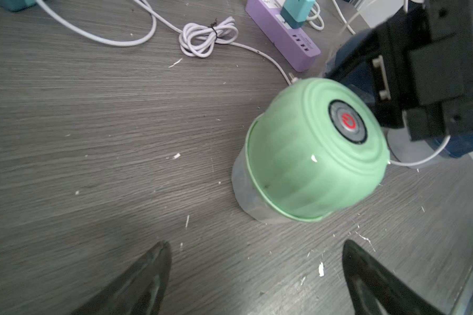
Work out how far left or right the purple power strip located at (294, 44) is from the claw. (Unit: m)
Right: 0.068 m
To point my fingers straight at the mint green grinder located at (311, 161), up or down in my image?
Up
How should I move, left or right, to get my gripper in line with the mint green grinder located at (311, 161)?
Right
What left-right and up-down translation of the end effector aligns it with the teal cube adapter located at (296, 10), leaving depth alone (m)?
Right: 0.070 m / up: 0.150 m
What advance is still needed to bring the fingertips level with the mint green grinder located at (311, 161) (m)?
0.016 m
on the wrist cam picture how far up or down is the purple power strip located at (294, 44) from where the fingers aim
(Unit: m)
Up: 0.105 m
